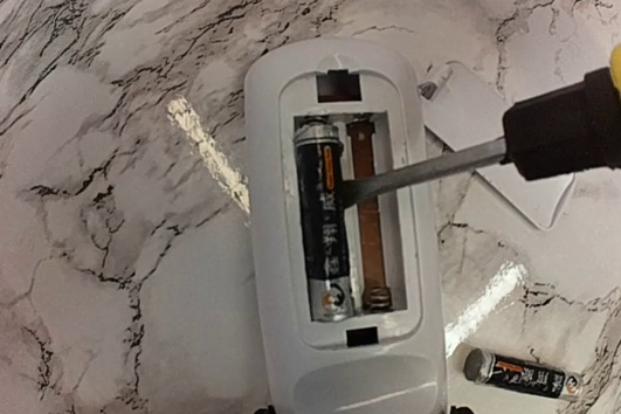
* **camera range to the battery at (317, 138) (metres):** 0.09
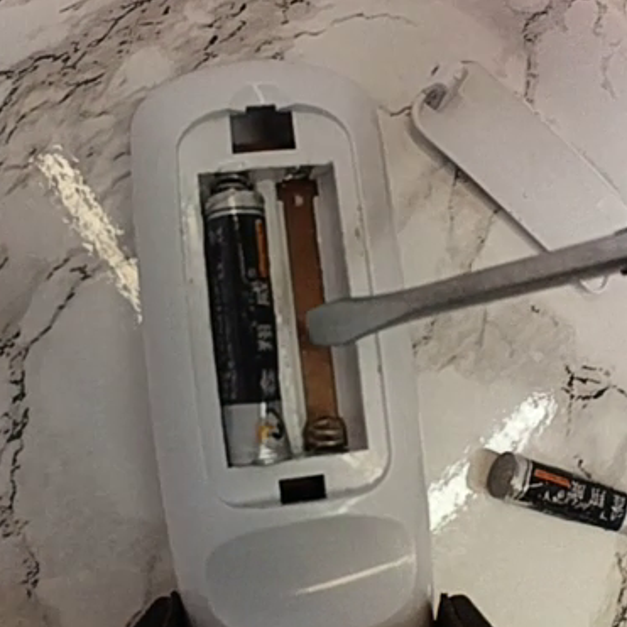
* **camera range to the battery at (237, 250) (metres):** 0.08
